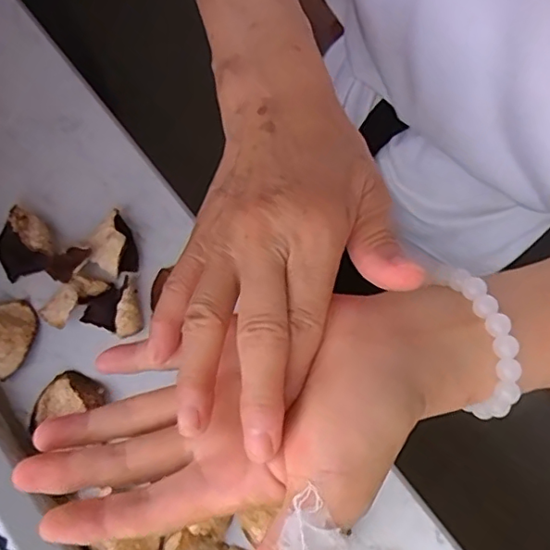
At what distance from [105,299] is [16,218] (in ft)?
0.249

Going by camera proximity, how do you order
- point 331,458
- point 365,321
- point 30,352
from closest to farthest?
point 331,458 → point 365,321 → point 30,352

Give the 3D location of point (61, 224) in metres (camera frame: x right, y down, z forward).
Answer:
(-0.137, -0.032, 0.360)

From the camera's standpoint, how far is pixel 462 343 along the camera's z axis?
228mm

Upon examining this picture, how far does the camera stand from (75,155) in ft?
1.221

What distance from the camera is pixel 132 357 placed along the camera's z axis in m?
0.252

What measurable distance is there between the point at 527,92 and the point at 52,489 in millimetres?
280

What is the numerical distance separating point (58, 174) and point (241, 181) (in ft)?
0.603

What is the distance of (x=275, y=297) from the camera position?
21.3cm

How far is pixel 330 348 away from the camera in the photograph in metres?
0.219

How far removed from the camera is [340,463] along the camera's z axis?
194 mm

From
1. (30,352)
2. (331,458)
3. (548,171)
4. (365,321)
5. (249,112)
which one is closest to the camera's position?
(331,458)

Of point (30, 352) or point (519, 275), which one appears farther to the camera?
point (30, 352)

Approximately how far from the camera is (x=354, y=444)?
0.196 metres

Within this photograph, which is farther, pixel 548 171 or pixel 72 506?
pixel 548 171

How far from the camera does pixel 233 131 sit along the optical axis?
0.259 metres

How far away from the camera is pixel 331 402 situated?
206 millimetres

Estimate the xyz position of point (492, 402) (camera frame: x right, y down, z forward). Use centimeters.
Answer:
(9.3, 5.5, 23.6)

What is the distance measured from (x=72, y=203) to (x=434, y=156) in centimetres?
24.7

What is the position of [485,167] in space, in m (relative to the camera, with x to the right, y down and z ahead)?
(0.124, -0.063, 0.324)

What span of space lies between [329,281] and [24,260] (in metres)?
0.212

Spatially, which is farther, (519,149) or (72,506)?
(519,149)
